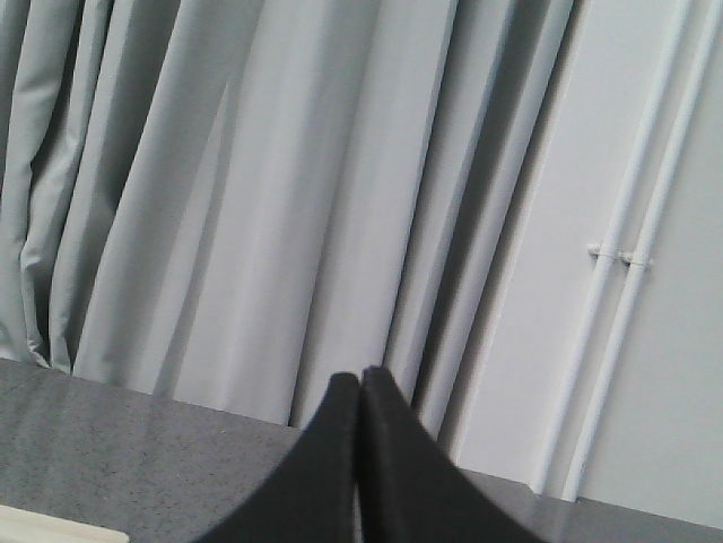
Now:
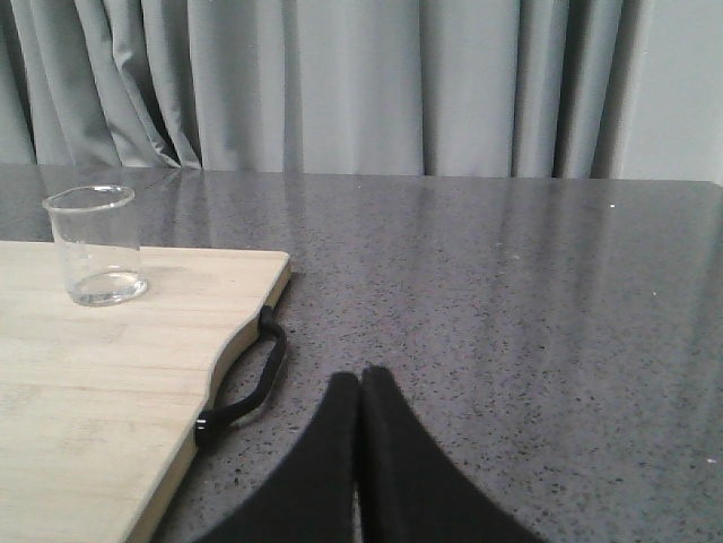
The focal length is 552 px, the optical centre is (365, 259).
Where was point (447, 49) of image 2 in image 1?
[331, 322]
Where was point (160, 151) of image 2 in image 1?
[34, 349]
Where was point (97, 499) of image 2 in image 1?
out of view
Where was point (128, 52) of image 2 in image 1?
[37, 257]
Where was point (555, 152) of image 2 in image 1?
hidden
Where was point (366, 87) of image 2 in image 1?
[253, 337]
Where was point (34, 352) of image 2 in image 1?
out of view
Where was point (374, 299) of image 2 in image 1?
out of view
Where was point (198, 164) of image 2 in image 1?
[68, 369]
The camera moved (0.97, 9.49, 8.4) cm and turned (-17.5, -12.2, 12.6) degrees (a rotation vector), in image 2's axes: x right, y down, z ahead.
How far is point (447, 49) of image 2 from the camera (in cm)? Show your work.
Same point in image 1: (331, 322)
Lens distortion: small
Corrected for the turn = (331, 322) rotated by (17.5, 12.2, -12.6) degrees = (445, 145)
Disparity in y = 145 - 49 = 96 px
Pixels from centre = 145 - 259 = -114 px
Depth = (focal length * move down - pixels from centre * move ahead) / disparity = (552 * 9.49 - (-114) * 8.4) / 96 = (5238.48 - (-957.6)) / 96 = 6196.08 / 96 = 64.5 cm
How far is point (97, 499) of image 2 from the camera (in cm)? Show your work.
Same point in image 1: out of view, so can't triangulate
Estimated depth ~ 18.7 cm
